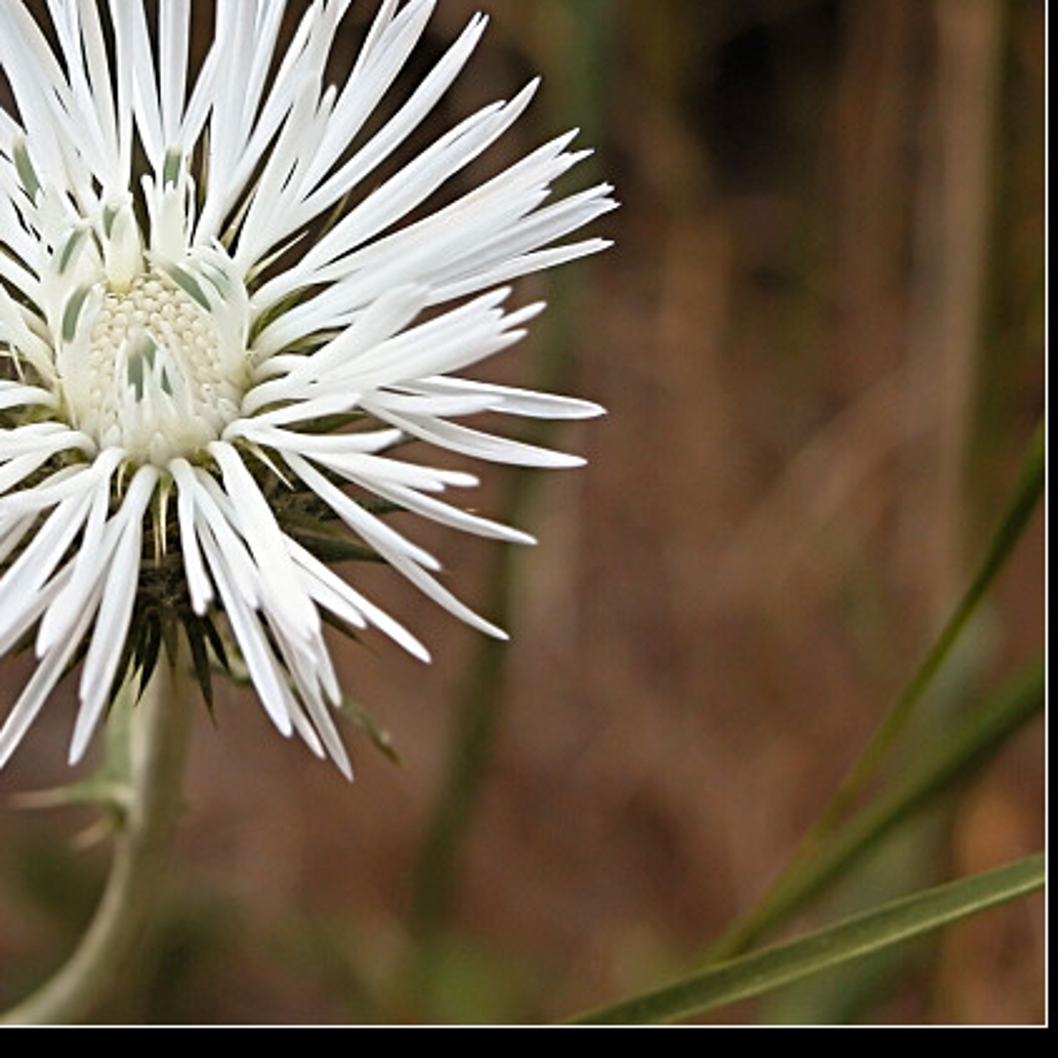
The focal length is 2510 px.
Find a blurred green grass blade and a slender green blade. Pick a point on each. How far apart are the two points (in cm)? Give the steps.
Blurred green grass blade: pixel (891, 725), depth ≈ 11.1 cm
Slender green blade: pixel (821, 948), depth ≈ 10.1 cm
Gap across the image ≈ 0.9 cm
Depth gap = 11.1 - 10.1 = 1.0 cm
Distance = sqrt(gap across the image^2 + depth gap^2) = sqrt(0.9^2 + 1.0^2) = 1.3 cm
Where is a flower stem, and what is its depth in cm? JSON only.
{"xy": [129, 858], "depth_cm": 10.8}
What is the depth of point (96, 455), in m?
0.10
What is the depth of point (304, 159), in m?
0.10
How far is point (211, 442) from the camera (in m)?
0.10
